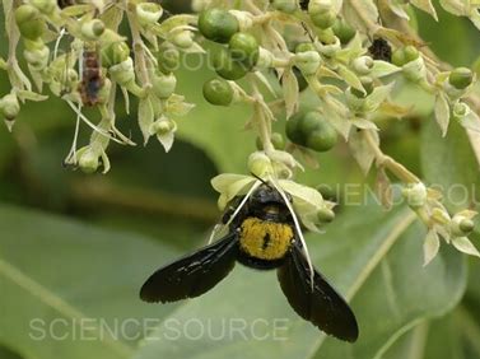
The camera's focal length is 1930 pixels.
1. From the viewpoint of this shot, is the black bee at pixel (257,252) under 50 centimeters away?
yes
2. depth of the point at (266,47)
About 33.1 centimeters.
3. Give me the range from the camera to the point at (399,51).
Close to 33.6 centimeters.
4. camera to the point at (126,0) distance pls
Somewhere near 31.8 centimeters.
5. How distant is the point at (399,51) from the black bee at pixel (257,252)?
Just about 4.3 centimeters.
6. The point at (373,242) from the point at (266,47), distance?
The distance is about 10.5 centimeters.
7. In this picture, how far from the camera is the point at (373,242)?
The camera is 42.8 centimeters from the point at (373,242).
